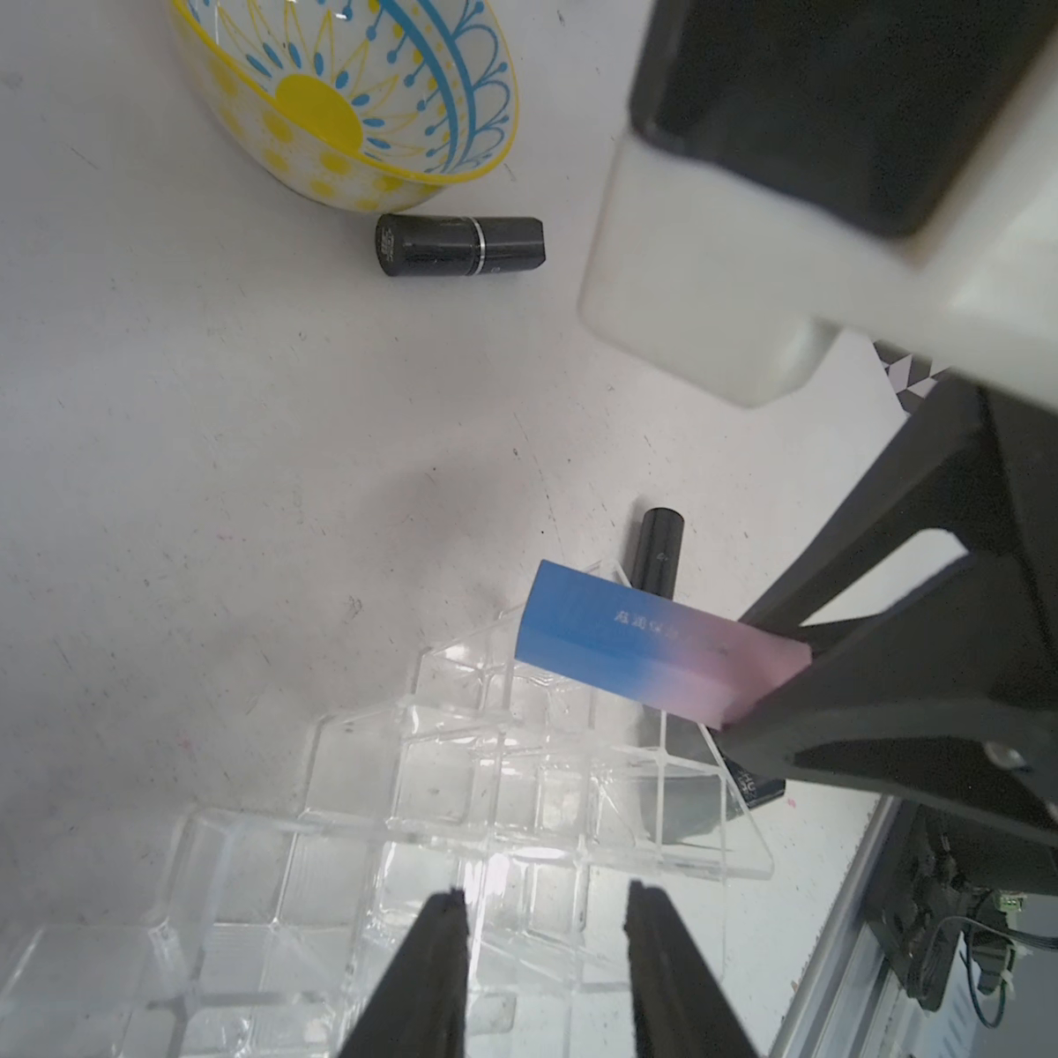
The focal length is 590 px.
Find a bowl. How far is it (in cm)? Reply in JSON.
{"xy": [363, 93], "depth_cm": 23.4}
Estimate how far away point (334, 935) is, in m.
0.173
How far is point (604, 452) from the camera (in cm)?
28.9
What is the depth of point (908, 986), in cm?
30.6
